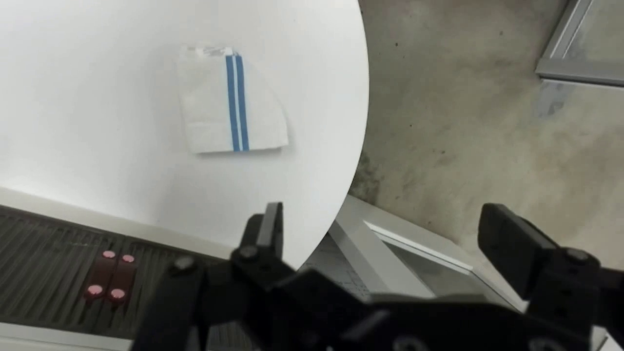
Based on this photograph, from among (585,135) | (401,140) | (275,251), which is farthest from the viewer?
(585,135)

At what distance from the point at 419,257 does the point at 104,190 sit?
109.7 centimetres

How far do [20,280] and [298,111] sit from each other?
1.371 ft

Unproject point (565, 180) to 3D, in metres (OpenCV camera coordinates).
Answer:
(1.386, 0.026, 1.956)

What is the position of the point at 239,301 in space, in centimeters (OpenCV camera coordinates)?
(-2.3, 4.0, 11.3)

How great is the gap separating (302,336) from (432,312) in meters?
0.04

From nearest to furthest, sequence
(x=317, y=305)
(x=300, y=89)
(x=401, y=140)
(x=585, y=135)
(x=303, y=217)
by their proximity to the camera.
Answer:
(x=317, y=305) → (x=300, y=89) → (x=303, y=217) → (x=401, y=140) → (x=585, y=135)

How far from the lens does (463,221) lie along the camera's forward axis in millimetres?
1838

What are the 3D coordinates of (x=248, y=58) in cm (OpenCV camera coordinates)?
(-9.5, -17.7, 53.9)

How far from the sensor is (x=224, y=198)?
23.81 inches

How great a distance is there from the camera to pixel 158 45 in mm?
501

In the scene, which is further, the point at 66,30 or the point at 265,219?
the point at 66,30

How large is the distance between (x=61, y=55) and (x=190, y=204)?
27.1 cm

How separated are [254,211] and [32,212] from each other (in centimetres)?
31.3

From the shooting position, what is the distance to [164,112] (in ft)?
1.75

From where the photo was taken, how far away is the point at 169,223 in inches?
23.27

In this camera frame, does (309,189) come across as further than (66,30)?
Yes

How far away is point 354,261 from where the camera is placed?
88.9 cm

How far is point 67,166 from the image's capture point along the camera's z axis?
1.702ft

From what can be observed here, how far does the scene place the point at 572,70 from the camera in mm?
1480

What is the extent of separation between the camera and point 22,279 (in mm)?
385

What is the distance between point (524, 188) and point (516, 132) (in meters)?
0.34

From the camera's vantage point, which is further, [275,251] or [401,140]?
[401,140]
